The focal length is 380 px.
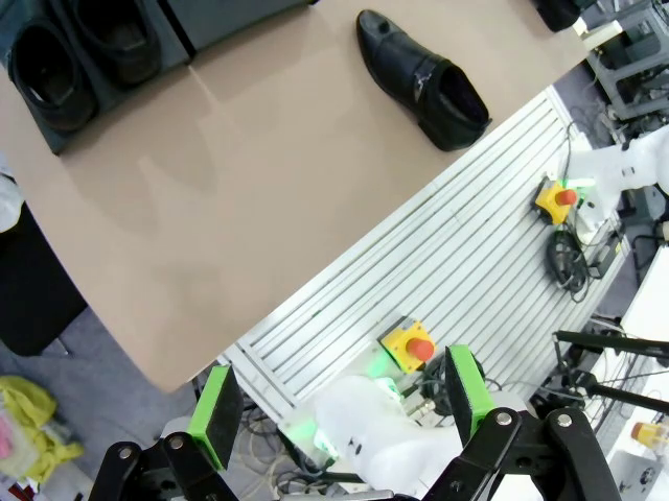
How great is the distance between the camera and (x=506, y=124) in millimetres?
799

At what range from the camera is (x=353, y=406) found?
574 millimetres

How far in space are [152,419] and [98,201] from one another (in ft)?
3.764

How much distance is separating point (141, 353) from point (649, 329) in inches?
48.08

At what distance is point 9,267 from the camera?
0.765m

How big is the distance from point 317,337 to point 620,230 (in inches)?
36.82

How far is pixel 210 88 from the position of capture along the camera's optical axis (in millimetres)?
476

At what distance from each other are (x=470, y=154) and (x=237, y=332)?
23.47 inches

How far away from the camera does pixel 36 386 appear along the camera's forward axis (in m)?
1.068

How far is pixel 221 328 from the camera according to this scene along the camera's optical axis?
486mm

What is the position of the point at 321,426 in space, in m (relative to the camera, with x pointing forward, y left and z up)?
(0.624, 0.030, -0.297)

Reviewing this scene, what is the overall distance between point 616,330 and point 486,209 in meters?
0.518

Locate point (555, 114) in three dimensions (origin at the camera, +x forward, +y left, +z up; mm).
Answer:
(855, -585, 387)

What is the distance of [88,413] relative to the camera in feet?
3.838

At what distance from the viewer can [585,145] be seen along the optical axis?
0.870 m

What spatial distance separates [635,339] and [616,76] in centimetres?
223.8

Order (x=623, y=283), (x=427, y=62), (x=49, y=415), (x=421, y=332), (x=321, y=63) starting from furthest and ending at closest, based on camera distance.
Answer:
(x=623, y=283)
(x=49, y=415)
(x=421, y=332)
(x=321, y=63)
(x=427, y=62)

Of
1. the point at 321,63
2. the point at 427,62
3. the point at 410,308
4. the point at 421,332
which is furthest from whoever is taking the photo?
the point at 410,308

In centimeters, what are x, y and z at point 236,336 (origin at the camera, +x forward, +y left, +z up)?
(49.2, 13.7, -10.6)

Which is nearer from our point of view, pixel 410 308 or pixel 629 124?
pixel 410 308

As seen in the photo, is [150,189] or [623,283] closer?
[150,189]

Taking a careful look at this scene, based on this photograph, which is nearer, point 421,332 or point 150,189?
point 150,189

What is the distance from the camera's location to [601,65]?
1.828 m
